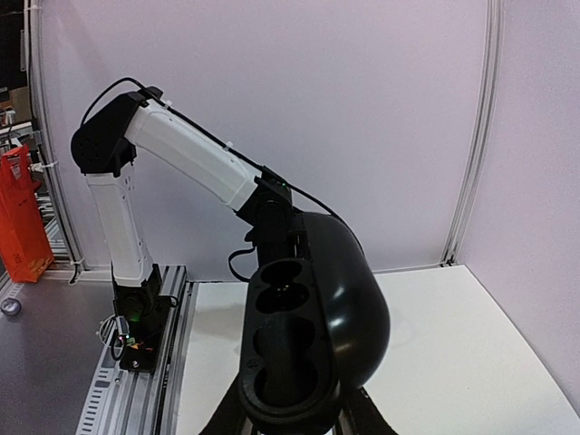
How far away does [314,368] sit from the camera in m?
0.064

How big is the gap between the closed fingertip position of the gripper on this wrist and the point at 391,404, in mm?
444

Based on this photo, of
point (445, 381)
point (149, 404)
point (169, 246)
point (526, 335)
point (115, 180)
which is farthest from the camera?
point (169, 246)

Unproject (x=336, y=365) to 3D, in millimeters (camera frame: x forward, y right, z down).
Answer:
(65, 10, 34)

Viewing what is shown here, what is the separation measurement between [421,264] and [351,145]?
1.388 feet

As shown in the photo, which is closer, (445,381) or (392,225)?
(445,381)

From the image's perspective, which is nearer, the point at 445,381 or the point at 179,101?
the point at 445,381

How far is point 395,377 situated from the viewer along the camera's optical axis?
18.42 inches

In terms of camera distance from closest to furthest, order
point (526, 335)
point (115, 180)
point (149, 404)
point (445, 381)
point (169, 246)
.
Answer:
point (115, 180)
point (149, 404)
point (445, 381)
point (526, 335)
point (169, 246)

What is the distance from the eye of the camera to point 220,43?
520 millimetres

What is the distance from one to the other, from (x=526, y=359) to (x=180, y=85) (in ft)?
2.930

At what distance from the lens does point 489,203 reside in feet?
2.139

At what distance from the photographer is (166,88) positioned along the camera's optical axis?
547 millimetres

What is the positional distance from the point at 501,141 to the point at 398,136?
25.6cm

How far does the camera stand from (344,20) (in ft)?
1.704

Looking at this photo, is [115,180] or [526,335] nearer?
[115,180]

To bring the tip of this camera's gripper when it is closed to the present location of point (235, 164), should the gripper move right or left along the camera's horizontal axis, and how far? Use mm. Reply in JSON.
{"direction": "left", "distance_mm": 72}

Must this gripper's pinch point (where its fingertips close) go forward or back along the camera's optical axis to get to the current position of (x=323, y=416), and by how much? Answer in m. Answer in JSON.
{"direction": "back", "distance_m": 0.038}

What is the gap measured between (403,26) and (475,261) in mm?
601

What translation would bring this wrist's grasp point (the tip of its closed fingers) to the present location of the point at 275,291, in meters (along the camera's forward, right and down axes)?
(0.004, -0.006, -0.029)

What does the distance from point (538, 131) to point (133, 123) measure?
0.713 m

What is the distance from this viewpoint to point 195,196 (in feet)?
2.166

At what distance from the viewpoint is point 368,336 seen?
74 millimetres

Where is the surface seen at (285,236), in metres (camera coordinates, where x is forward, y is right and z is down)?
(0.411, -0.008, 0.026)

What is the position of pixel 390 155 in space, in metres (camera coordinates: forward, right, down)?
(0.667, 0.223, -0.139)

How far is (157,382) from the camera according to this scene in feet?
1.444

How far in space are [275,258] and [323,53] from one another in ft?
1.336
